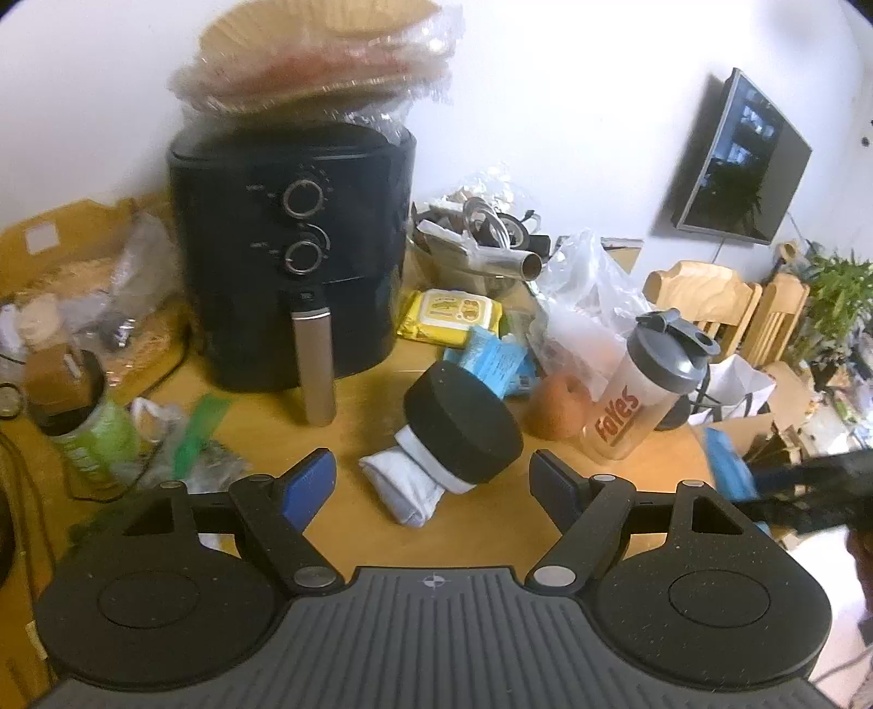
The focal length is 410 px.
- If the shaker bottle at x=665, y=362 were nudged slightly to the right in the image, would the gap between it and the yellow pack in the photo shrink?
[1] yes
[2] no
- 2
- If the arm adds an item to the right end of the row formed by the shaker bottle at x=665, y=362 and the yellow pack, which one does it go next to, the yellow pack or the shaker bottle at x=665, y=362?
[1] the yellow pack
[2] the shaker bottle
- 2
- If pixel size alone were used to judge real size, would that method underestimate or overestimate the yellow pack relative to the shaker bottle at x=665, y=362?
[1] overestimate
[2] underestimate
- 2
